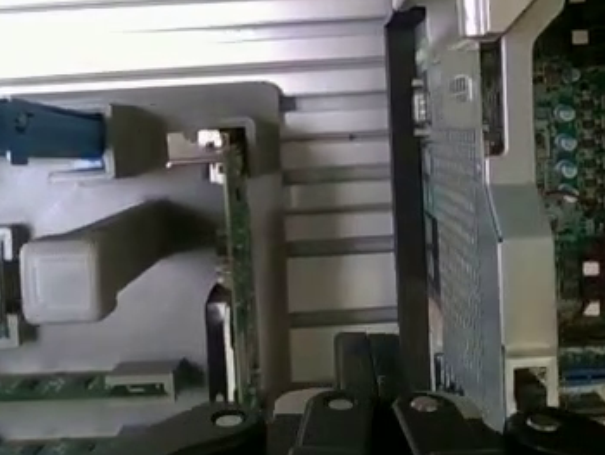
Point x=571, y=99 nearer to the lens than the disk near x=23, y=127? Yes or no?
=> no
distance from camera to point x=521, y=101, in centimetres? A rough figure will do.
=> around 21 cm
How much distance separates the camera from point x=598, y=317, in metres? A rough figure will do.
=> around 0.36 m
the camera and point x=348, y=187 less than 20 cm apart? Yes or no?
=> no
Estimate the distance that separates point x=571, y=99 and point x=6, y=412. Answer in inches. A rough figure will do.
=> around 14 in
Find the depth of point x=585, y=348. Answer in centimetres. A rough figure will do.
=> around 36 cm
